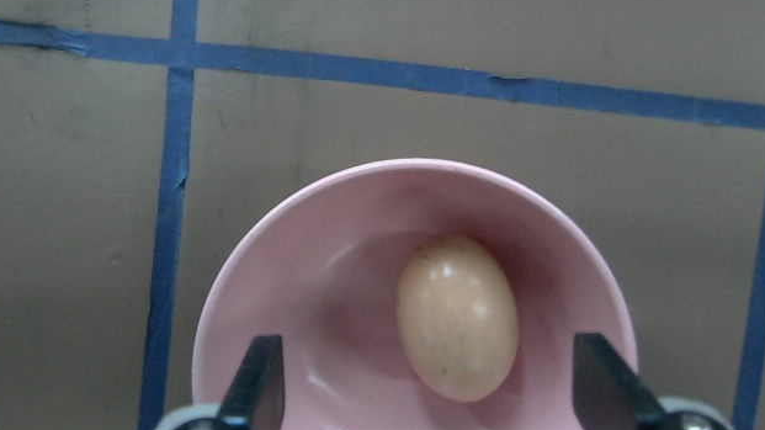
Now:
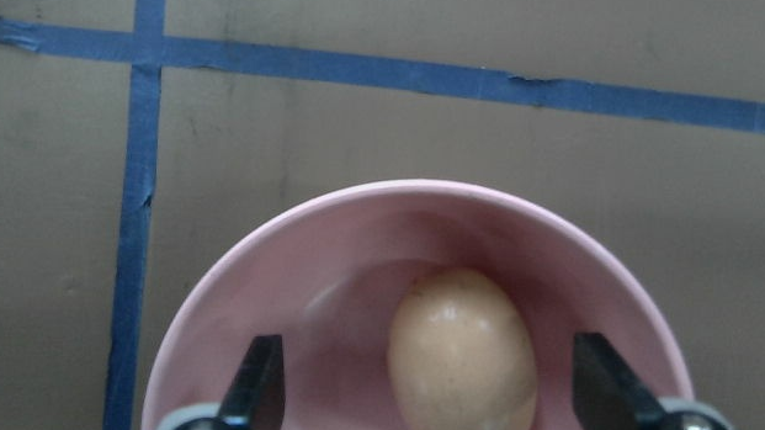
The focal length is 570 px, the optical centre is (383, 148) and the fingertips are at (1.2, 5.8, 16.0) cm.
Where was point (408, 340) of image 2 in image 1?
[413, 294]
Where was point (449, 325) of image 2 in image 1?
[447, 282]
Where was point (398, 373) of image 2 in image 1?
[404, 321]
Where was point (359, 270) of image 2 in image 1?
[366, 239]
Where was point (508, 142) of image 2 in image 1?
[488, 131]
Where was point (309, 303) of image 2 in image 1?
[324, 267]
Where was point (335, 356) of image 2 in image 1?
[347, 312]
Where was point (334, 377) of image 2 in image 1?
[345, 330]
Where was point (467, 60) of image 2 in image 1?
[453, 63]
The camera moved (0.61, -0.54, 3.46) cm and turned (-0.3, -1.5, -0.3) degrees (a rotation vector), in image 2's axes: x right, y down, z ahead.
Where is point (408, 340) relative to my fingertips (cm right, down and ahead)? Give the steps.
In image 1: (413, 294)
Lens distortion: small
Without the rotation = (413, 294) rotated by (0.3, 1.5, 0.3) degrees = (427, 291)
Disparity in y = 291 - 340 = -49 px
Pixels from centre = 291 - 148 = 143 px
Depth = (focal length × move down - pixels from centre × move ahead) / disparity = (570 × (-0.54) - 143 × 3.46) / (-49) = (-307.8 - 494.78) / (-49) = -802.58 / (-49) = 16.4 cm
Right of the camera = (x - centre x) × depth / focal length = (408 - 383) × 16.4 / 570 = 0.7 cm
Down from the camera = (y - centre y) × depth / focal length = (340 - 148) × 16.4 / 570 = 5.5 cm
From the fingertips = (right, down, depth) - fingertips = (0.7, 5.5, 16.4) - (1.2, 5.8, 16.0) = (-0.5, -0.3, 0.4) cm
Between the fingers? yes
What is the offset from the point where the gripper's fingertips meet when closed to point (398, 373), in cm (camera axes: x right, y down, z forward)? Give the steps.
In image 1: (404, 321)
Lens distortion: small
Without the rotation = (404, 321) rotated by (0.3, 1.5, 0.3) degrees = (418, 318)
Disparity in y = 318 - 373 = -55 px
Pixels from centre = 318 - 148 = 170 px
Depth = (focal length × move down - pixels from centre × move ahead) / disparity = (570 × (-0.54) - 170 × 3.46) / (-55) = (-307.8 - 588.2) / (-55) = -896 / (-55) = 16.3 cm
Right of the camera = (x - centre x) × depth / focal length = (398 - 383) × 16.3 / 570 = 0.4 cm
Down from the camera = (y - centre y) × depth / focal length = (373 - 148) × 16.3 / 570 = 6.4 cm
From the fingertips = (right, down, depth) - fingertips = (0.4, 6.4, 16.3) - (1.2, 5.8, 16.0) = (-0.8, 0.6, 0.3) cm
Between the fingers? yes
